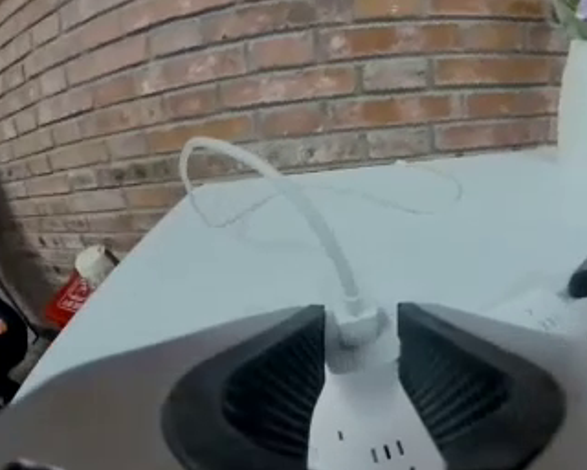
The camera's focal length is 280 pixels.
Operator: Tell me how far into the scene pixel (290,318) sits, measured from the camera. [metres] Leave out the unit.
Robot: 0.110
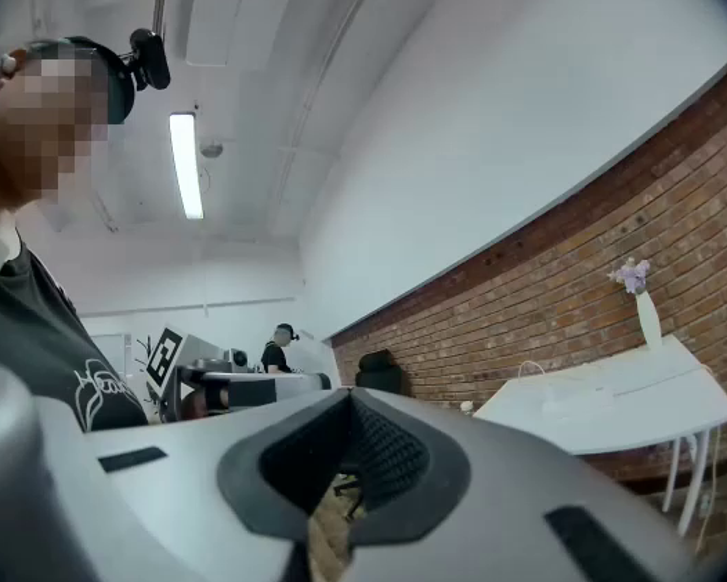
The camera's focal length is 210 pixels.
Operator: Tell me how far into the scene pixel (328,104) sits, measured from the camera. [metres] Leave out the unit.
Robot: 1.465
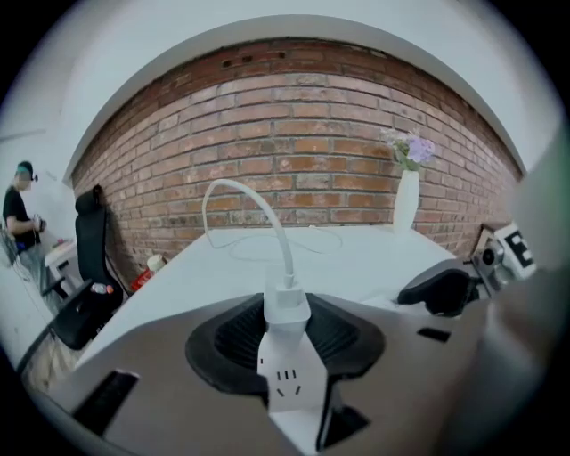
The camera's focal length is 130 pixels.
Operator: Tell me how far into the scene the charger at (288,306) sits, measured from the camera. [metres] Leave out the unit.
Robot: 0.090
